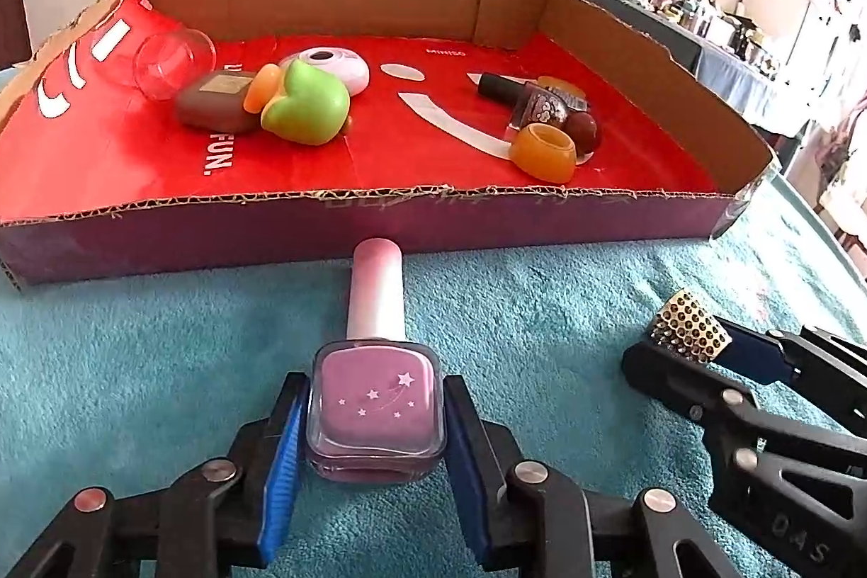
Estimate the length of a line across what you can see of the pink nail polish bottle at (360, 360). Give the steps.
Actual size ≈ 3.2 cm
Edge pixels: (314, 360), (438, 360)
Size in the image = 438 - 314 = 124 px
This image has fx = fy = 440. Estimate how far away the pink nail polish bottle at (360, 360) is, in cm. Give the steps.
Distance from the camera = focal length * actual size / size in the image = 440 * 3.2 / 124 = 11.4 cm
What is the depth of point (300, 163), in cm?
19.1
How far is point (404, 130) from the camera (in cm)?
22.3
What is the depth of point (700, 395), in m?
0.104
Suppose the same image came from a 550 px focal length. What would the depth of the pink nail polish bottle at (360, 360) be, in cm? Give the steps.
Distance from the camera = focal length * actual size / size in the image = 550 * 3.2 / 124 = 14.2 cm
